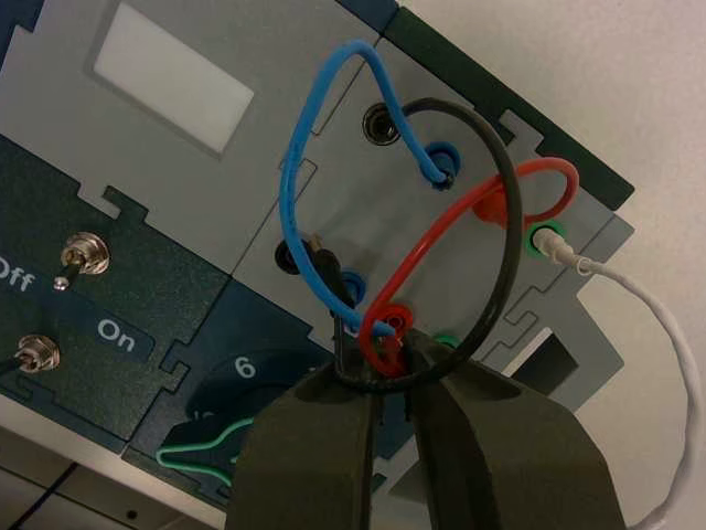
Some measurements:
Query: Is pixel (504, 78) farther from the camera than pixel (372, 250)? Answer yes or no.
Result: Yes
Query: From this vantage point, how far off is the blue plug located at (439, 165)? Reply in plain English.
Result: The blue plug located at (439, 165) lies at roughly 15.5 centimetres from the camera.
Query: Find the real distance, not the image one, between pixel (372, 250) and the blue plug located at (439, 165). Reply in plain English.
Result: Going straight from pixel (372, 250) to the blue plug located at (439, 165) covers 3.8 centimetres.
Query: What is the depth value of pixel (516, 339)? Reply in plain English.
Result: Along the camera's viewing axis, pixel (516, 339) is 17.8 centimetres out.
